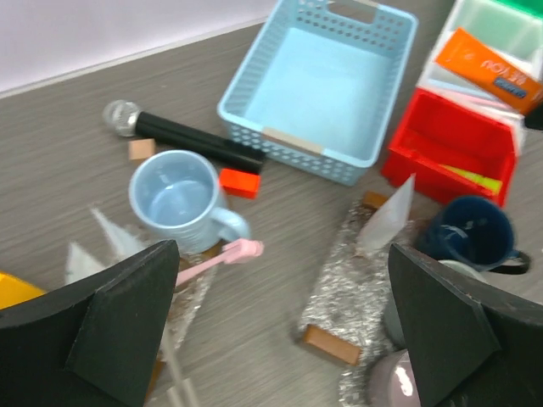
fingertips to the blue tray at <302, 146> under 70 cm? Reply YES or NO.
YES.

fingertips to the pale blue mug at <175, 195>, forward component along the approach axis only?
22.4 cm.

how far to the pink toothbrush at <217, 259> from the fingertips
18.1 cm.

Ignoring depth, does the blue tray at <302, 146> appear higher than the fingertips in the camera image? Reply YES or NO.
YES.

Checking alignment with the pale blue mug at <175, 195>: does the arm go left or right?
Left.

